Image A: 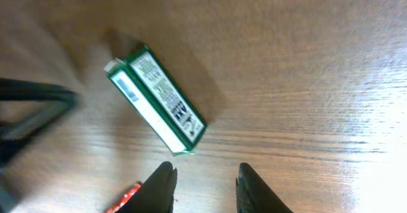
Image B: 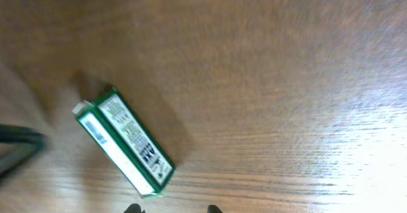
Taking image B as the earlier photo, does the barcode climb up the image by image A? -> yes
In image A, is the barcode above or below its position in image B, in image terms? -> above
